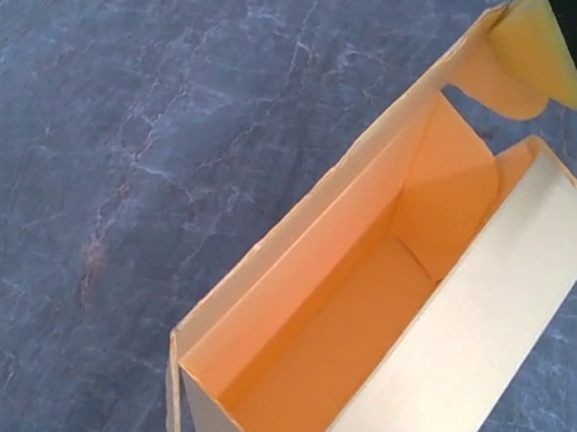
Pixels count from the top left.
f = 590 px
Which object, the surface at column 93, row 310 or the paper box at column 382, row 370, has more distance to the camera?
a: the surface at column 93, row 310
b: the paper box at column 382, row 370
Answer: a
If you measured straight from the paper box at column 382, row 370 to the surface at column 474, row 52 with a ruler, what would you get?
a: 0.03 m
b: 0.18 m
c: 0.10 m
d: 0.06 m
Answer: c
Guess how far the surface at column 474, row 52 is from the lens.
a: 0.19 m
b: 0.13 m
c: 0.41 m
d: 0.28 m
Answer: a
How far from the camera would you say the surface at column 169, row 251 is?
a: 0.18 m
b: 0.10 m
c: 0.53 m
d: 0.30 m
Answer: d
